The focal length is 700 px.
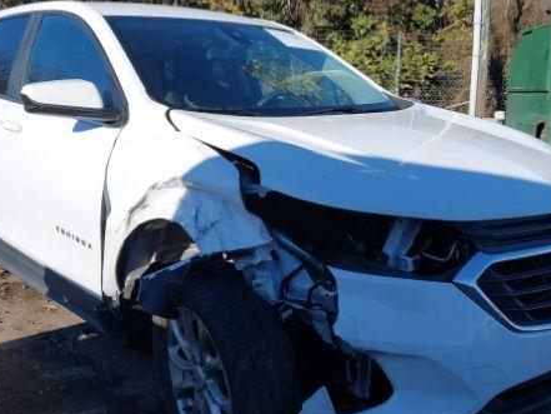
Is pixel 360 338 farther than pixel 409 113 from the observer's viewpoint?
No

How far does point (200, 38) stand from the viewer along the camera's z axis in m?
3.70

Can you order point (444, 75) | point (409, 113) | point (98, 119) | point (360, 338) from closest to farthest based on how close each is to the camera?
point (360, 338)
point (98, 119)
point (409, 113)
point (444, 75)

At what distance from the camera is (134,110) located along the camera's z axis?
9.97 ft

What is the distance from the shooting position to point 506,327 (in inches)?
87.9

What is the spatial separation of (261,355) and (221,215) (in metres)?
0.52

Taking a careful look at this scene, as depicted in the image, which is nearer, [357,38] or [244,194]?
[244,194]

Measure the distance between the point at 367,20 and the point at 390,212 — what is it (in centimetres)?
1089

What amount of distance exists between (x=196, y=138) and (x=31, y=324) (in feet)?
6.90

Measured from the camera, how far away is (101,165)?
307 cm

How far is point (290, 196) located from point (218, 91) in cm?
116

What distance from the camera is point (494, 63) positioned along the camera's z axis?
522 inches

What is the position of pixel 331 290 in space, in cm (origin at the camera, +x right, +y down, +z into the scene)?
(18, 27, 227)

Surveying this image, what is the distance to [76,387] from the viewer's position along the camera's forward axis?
11.3 feet

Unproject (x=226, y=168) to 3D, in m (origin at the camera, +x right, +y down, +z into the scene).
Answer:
(-0.18, -0.14, 2.52)

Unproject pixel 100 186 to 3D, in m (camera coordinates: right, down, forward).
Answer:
(-0.77, -0.09, 3.05)

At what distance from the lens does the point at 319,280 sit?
2.33m

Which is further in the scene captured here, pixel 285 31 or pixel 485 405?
pixel 285 31

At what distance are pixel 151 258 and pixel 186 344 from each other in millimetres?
443

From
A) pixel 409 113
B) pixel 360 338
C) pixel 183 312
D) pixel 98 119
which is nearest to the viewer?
pixel 360 338

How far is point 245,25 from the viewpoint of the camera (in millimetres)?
4093

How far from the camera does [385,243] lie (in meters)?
2.32

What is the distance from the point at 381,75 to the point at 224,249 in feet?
33.3
